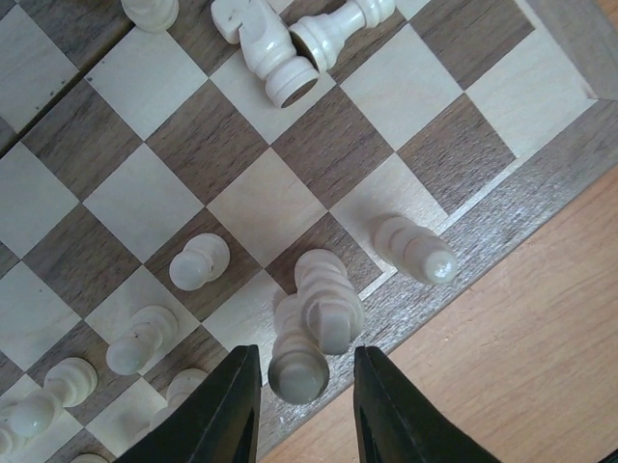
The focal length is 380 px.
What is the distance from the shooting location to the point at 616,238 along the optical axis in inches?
6.27

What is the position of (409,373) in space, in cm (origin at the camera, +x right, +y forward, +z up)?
(4.6, 16.6, -6.2)

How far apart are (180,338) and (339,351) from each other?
7.8 centimetres

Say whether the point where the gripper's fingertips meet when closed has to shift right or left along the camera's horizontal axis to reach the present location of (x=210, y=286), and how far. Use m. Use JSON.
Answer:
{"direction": "left", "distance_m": 0.034}

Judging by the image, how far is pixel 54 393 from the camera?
121mm

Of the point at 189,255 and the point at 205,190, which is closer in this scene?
the point at 189,255

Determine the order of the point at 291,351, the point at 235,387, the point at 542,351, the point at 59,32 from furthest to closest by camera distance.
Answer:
the point at 542,351
the point at 59,32
the point at 291,351
the point at 235,387

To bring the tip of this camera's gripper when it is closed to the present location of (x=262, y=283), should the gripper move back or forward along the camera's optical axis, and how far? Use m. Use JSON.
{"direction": "forward", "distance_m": 0.039}

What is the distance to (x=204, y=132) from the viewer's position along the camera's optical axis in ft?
0.416

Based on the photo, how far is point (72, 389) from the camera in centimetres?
12.8

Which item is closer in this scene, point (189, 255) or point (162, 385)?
point (189, 255)

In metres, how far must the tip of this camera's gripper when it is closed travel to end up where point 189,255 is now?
0.045

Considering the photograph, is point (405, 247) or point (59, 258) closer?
point (405, 247)

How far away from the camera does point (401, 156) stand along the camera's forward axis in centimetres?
12.9

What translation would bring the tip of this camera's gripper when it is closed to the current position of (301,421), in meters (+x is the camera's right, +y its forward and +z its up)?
(-0.002, 0.047, -0.037)

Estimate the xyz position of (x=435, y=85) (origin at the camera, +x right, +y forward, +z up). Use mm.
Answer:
(44, 126, 50)

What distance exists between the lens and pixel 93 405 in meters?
0.139

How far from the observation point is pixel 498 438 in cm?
17.1

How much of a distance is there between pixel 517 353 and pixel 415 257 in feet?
0.345

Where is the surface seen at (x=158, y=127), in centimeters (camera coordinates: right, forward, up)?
(-4.9, 12.6, 3.5)

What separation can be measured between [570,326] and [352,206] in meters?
0.117

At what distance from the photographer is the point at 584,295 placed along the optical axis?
0.533 ft

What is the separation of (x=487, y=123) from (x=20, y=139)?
15.9 cm

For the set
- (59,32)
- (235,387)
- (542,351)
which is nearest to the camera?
(235,387)

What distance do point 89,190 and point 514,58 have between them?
0.151 m

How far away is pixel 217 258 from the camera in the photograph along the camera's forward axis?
0.121 meters

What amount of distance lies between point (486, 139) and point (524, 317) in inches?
3.31
